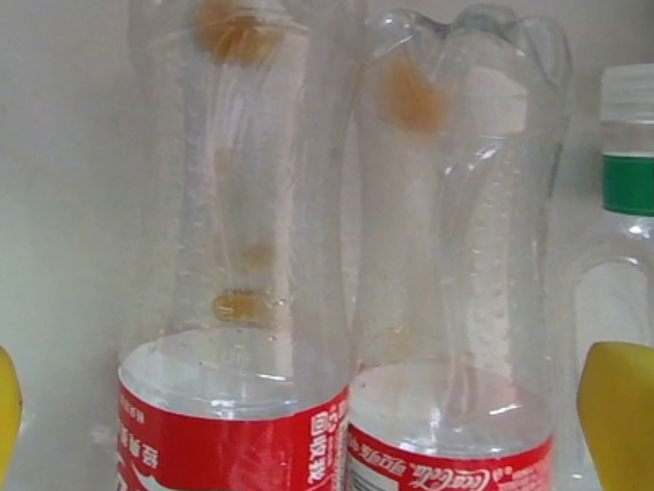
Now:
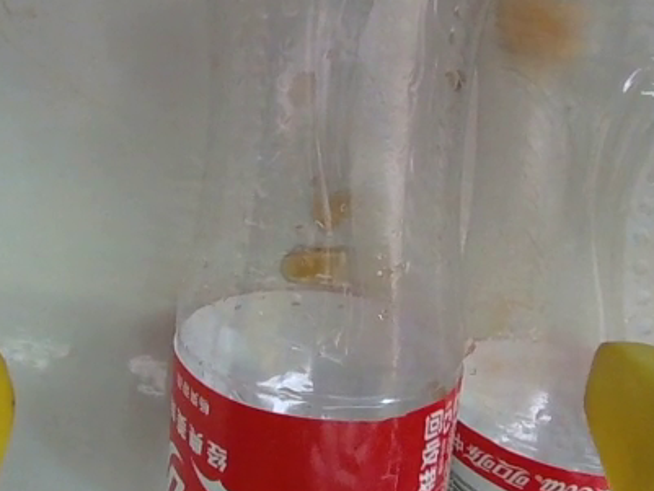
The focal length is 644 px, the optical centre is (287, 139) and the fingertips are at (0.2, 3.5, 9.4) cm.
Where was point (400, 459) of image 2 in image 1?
[291, 451]
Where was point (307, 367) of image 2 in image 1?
[217, 380]
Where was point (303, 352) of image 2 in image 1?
[213, 369]
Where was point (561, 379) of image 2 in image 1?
[431, 386]
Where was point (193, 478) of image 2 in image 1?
[133, 478]
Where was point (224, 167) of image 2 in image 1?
[153, 228]
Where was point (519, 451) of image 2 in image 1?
[398, 445]
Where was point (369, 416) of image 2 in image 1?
[265, 416]
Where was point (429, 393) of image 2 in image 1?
[314, 398]
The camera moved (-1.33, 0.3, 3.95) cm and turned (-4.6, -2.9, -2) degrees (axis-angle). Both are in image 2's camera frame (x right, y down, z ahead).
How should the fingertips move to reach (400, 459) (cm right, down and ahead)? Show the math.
Match in image 1: (291, 451)
Lens distortion: small
With the camera's turn undone = (291, 451) rotated by (4.6, 2.9, 2) degrees = (313, 390)
Shift in x = 313 − 400 = -87 px
Pixels from centre = 313 − 287 = 26 px
Depth = (focal length × move right − pixels from centre × move ahead) ÷ shift = (644 × (-1.33) − 26 × 3.95) ÷ (-87) = (-856.52 − 102.7) ÷ (-87) = -959.22 ÷ (-87) = 11.0 cm
Right of the camera = (x − centre x) × depth ÷ focal length = (400 − 287) × 11.0 ÷ 644 = 1.9 cm
Down from the camera = (y − centre y) × depth ÷ focal length = (459 − 139) × 11.0 ÷ 644 = 5.5 cm
From the fingertips = (right, down, depth) − fingertips = (1.9, 5.5, 11.0) − (0.2, 3.5, 9.4) = (1.7, 2.0, 1.6) cm
Would closing now pinch that exact spot? no
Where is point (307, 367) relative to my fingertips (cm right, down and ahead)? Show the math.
Match in image 1: (217, 380)
Lens distortion: small
With the camera's turn undone = (217, 380) rotated by (4.6, 2.9, 2) degrees = (244, 320)
Shift in x = 244 − 307 = -63 px
Pixels from centre = 244 − 287 = -43 px
Depth = (focal length × move right − pixels from centre × move ahead) ÷ shift = (644 × (-1.33) − (-43) × 3.95) ÷ (-63) = (-856.52 − (-169.85)) ÷ (-63) = -686.67 ÷ (-63) = 10.9 cm
Right of the camera = (x − centre x) × depth ÷ focal length = (307 − 287) × 10.9 ÷ 644 = 0.3 cm
Down from the camera = (y − centre y) × depth ÷ focal length = (367 − 139) × 10.9 ÷ 644 = 3.9 cm
From the fingertips = (right, down, depth) − fingertips = (0.3, 3.9, 10.9) − (0.2, 3.5, 9.4) = (0.1, 0.4, 1.5) cm
Would closing now pinch that exact spot? maybe
